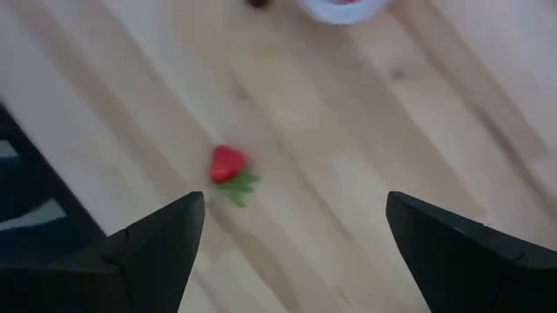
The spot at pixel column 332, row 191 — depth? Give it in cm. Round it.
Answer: 23 centimeters
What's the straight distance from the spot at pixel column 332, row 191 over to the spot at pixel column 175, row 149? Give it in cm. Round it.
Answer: 13 centimeters
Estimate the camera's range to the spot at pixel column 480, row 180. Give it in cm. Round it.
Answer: 21 centimeters
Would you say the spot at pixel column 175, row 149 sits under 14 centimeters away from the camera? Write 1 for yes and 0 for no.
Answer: 0
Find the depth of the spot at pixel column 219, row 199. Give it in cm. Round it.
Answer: 24 centimeters
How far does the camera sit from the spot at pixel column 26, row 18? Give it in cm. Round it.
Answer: 24 centimeters
